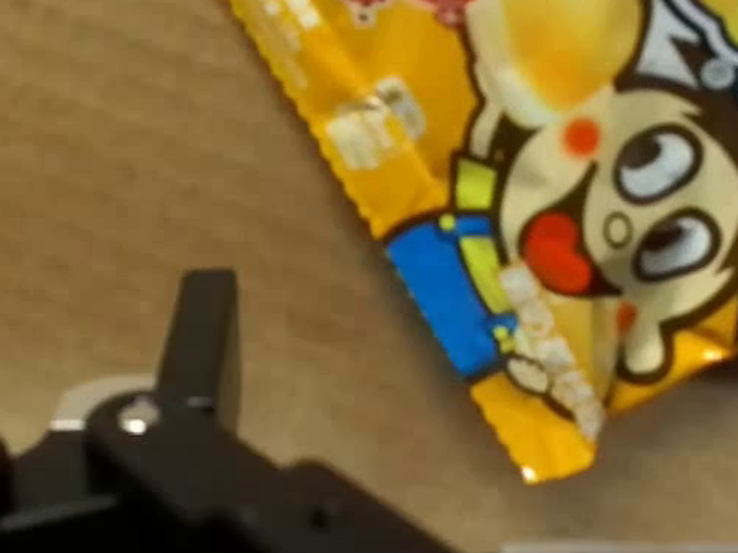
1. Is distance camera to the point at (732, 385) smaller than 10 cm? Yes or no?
No
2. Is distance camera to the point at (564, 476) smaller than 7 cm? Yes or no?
No
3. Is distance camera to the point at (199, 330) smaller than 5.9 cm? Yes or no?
No
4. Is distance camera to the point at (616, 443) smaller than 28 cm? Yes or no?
Yes
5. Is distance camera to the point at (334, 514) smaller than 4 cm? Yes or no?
No
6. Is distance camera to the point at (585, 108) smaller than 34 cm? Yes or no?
Yes
